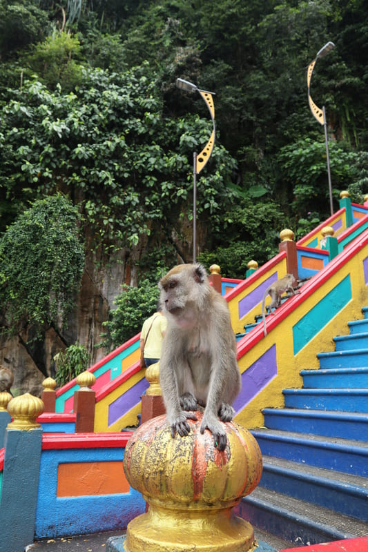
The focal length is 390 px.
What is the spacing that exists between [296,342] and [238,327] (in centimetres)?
222

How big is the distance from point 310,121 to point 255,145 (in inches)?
88.1

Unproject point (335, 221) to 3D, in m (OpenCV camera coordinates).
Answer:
(3.62, -1.31, 9.30)

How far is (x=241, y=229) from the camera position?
516 inches

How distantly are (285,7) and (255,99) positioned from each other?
11.0 feet

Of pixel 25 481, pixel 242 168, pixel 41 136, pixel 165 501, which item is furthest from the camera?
pixel 242 168

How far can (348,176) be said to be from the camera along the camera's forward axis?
13281 millimetres

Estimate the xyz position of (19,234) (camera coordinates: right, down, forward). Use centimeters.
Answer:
(-436, -109, 1033)

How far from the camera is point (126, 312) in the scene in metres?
9.15

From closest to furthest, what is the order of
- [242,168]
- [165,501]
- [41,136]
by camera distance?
[165,501] → [41,136] → [242,168]

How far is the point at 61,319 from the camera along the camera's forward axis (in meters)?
10.8

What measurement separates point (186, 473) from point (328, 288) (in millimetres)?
4320

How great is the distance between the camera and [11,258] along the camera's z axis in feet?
33.8

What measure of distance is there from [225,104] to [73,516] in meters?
14.1

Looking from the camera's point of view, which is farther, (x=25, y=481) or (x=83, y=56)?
(x=83, y=56)

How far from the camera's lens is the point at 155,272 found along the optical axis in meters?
11.7

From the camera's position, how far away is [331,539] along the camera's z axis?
7.11 ft

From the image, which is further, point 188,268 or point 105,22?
point 105,22

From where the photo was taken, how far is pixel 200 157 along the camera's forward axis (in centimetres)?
919

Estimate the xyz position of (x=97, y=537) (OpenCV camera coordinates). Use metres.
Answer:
(-0.66, 2.01, 2.99)

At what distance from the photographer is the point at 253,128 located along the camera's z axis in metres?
15.7

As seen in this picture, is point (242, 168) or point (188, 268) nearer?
point (188, 268)

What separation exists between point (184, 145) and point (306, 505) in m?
11.5
